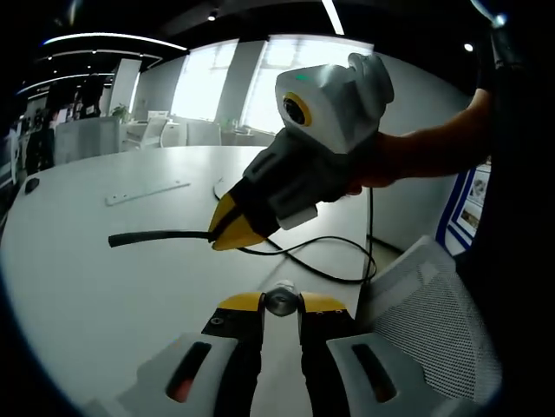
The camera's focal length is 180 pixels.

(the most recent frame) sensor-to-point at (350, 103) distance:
3.6 inches
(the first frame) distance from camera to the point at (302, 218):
5.7 inches
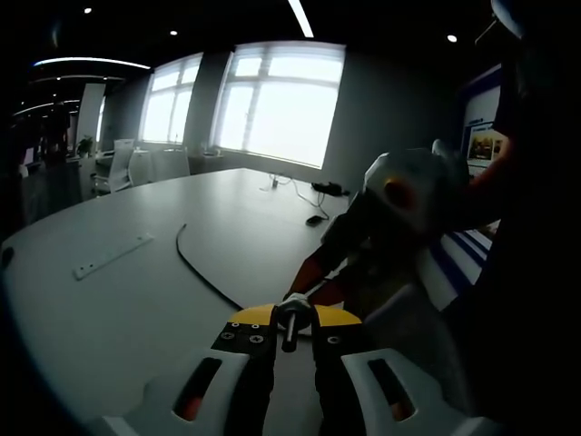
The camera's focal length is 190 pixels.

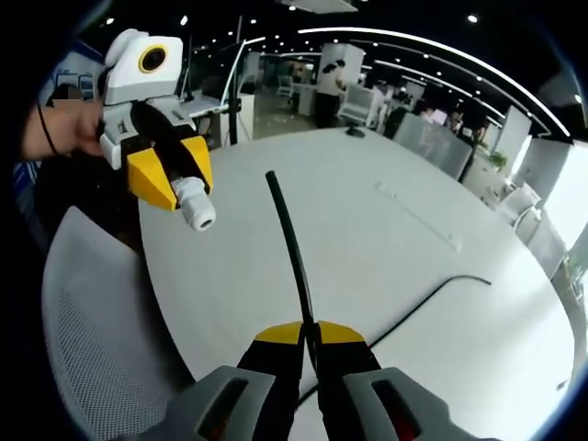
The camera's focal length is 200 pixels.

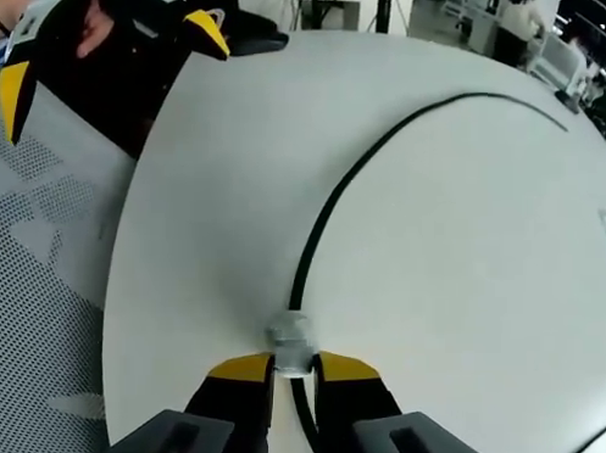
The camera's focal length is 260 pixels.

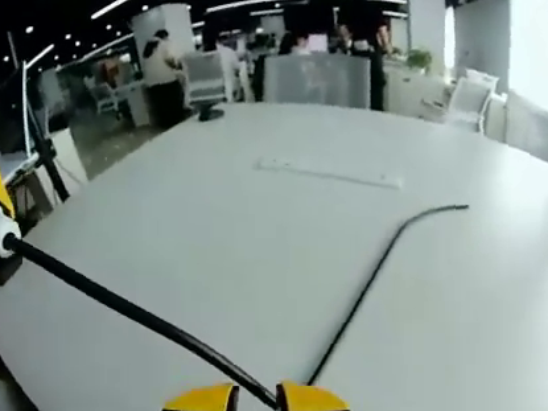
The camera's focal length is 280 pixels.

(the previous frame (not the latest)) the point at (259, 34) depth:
11.9 inches
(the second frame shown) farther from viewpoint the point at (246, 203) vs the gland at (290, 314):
the point at (246, 203)
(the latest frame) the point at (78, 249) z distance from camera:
15.9 inches
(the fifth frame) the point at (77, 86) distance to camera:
150.8 inches
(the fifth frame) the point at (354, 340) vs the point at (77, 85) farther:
the point at (77, 85)
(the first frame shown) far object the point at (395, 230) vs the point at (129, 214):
the point at (395, 230)
